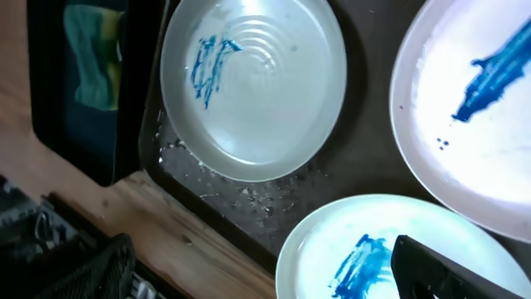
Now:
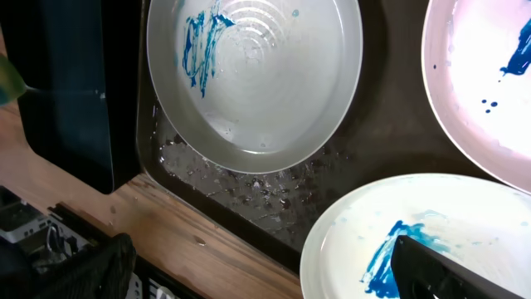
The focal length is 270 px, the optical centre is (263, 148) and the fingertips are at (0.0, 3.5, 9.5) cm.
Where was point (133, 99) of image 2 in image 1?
[142, 102]
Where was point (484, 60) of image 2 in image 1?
[439, 106]
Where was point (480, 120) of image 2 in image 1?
[435, 154]
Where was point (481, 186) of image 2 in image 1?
[431, 209]
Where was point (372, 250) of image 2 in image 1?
[340, 259]
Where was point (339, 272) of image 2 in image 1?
[309, 277]
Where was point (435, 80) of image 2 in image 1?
[400, 118]
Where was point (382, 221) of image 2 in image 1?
[352, 233]
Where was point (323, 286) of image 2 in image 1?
[296, 290]
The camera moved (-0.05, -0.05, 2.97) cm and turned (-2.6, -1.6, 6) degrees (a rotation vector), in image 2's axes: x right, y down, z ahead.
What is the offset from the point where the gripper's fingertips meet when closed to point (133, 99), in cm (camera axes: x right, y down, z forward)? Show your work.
Match in image 1: (142, 102)
Lens distortion: small
With the camera's turn undone = (142, 102) rotated by (2.6, 1.6, -6) degrees = (145, 102)
Disparity in x = 145 − 133 = 12 px
Pixels from centre = 145 − 263 = -118 px
Depth = (focal length × move right − pixels from centre × move ahead) ÷ disparity = (270 × (-0.05) − (-118) × 2.97) ÷ 12 = (-13.5 − (-350.46)) ÷ 12 = 336.96 ÷ 12 = 28.1 cm
Right of the camera = (x − centre x) × depth ÷ focal length = (133 − 263) × 28.1 ÷ 270 = -13.5 cm
Down from the camera = (y − centre y) × depth ÷ focal length = (99 − 148) × 28.1 ÷ 270 = -5.1 cm
Offset = (right, down, depth) − fingertips = (-13.5, -5.1, 28.1) − (0.0, 3.5, 9.5) = (-13.5, -8.6, 18.6) cm
Between the fingers? no
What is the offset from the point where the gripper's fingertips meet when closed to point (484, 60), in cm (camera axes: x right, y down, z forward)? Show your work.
Match in image 1: (439, 106)
Lens distortion: small
With the camera's turn undone = (439, 106) rotated by (2.6, 1.6, -6) degrees = (446, 73)
Disparity in x = 446 − 484 = -38 px
Pixels from centre = 446 − 263 = 183 px
Depth = (focal length × move right − pixels from centre × move ahead) ÷ disparity = (270 × (-0.05) − 183 × 2.97) ÷ (-38) = (-13.5 − 543.51) ÷ (-38) = -557.01 ÷ (-38) = 14.7 cm
Right of the camera ≈ 12.2 cm
Down from the camera ≈ -4.9 cm
Offset = (right, down, depth) − fingertips = (12.2, -4.9, 14.7) − (0.0, 3.5, 9.5) = (12.2, -8.4, 5.2) cm
Between the fingers? no
